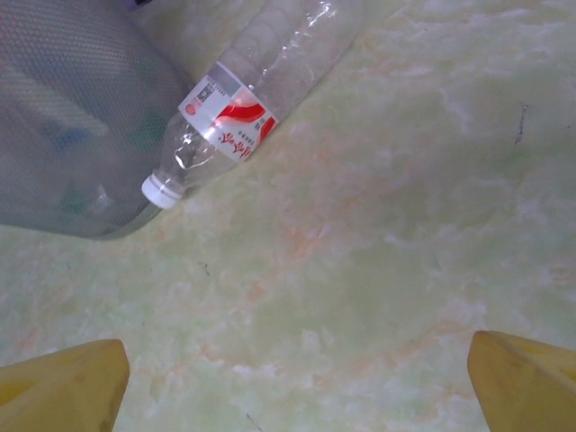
Taking the camera as the origin, where is the barcode sticker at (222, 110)? Express it as x, y, z in cm along x forward, y left, z up. (25.6, 5.0, 7.8)
Taking the point where the gripper's fingers meet when closed as the origin, give the x, y, z location of the bottle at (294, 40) in cm along the camera axes, x forward, y left, z up. (17.5, -0.2, 17.2)
